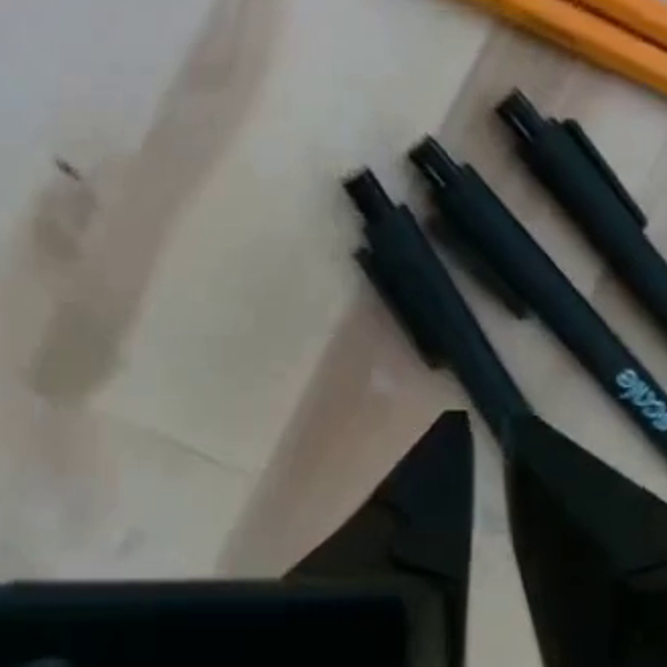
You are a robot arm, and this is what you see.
For the fingertips to be even with the pens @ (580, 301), the arm must advance 3.9 centimeters.
The lateral move that lines the hand up with the pens is 2.4 centimeters to the right.
